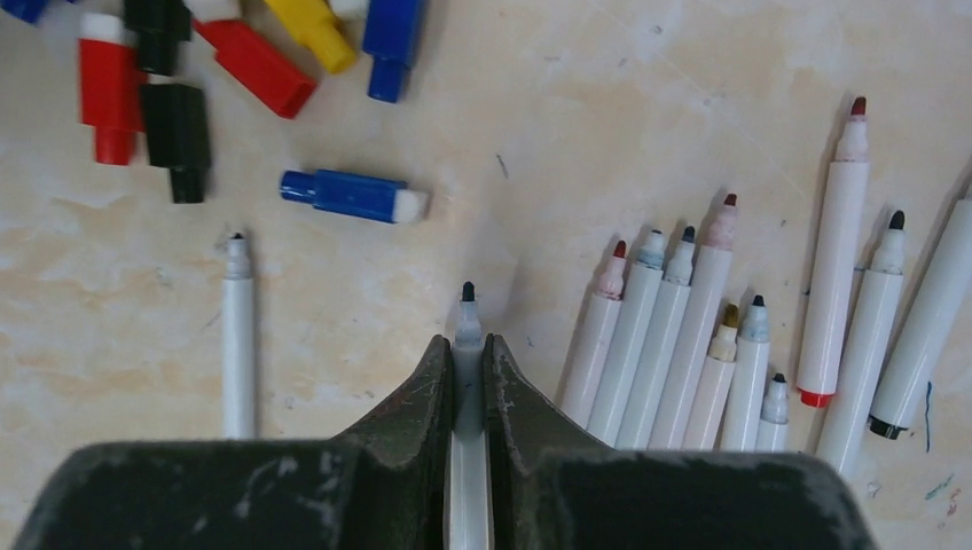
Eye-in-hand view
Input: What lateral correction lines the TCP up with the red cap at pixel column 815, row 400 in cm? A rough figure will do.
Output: That's 10 centimeters right.
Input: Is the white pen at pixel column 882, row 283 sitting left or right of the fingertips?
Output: Going by the photo, right.
